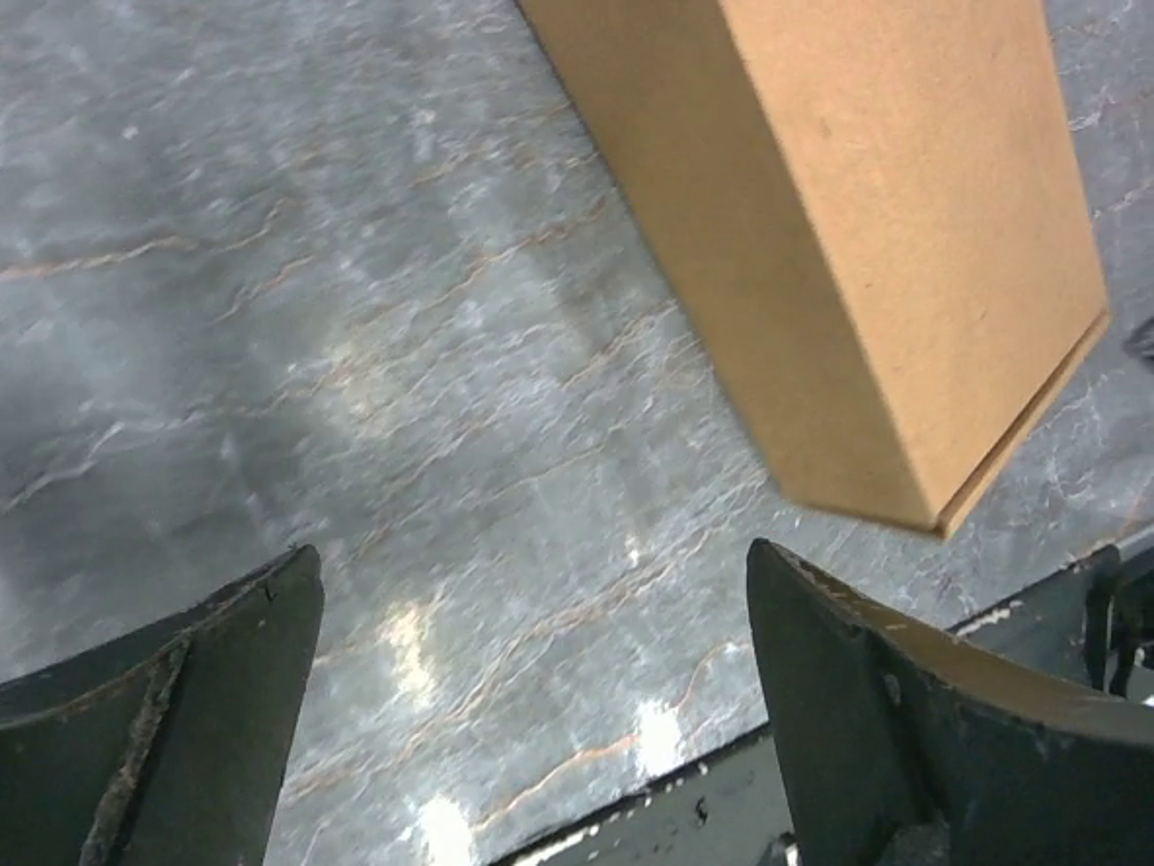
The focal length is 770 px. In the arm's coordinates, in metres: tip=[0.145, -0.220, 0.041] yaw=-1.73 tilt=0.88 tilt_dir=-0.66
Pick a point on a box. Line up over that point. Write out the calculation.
Box: at (848, 174)
Going straight down, the gripper lands at: (456, 537)
Error right in the picture ≈ 0.063 m
Error up in the picture ≈ 0.077 m
Picture right, in the arm's axes = (cos(yaw), sin(yaw)) = (cos(-1.73), sin(-1.73)) = (-0.159, -0.987)
Picture up, in the arm's axes = (-sin(yaw), cos(yaw)) = (0.987, -0.159)
Move = error right × picture right + error up × picture up = 0.063 × (-0.159, -0.987) + 0.077 × (0.987, -0.159) = (0.066, -0.074) m
Target = tip + move = (0.145, -0.220) + (0.066, -0.074) = (0.211, -0.294) m
Length of the move = √(0.066² + (-0.074)²) = 0.099 m
Lined up already (within 0.02 m)? 0.099 ≥ 0.02, so no
